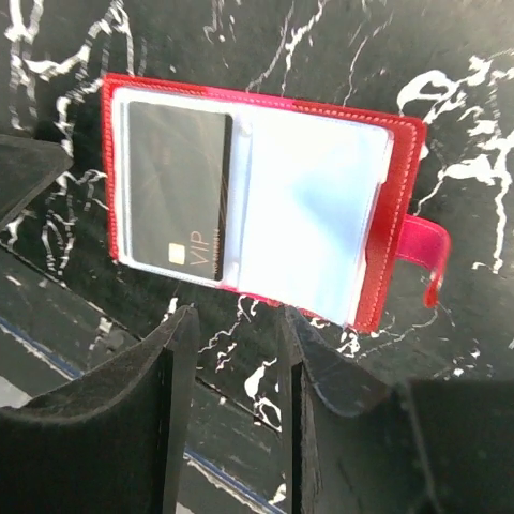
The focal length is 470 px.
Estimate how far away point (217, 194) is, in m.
0.224
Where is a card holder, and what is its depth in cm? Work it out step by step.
Pixel: (259, 182)
Endpoints: (255, 297), (286, 98)
Size in pixels = √((286 − 255)² + (297 − 98)²) = 201 px
Actual size ≈ 10.0 cm
Depth = focal length × actual size / size in pixels = 470 × 10.0 / 201 = 23.4 cm
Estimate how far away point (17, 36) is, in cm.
24.7
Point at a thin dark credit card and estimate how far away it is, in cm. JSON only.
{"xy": [177, 136], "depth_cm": 21.9}
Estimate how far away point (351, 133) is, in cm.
19.4
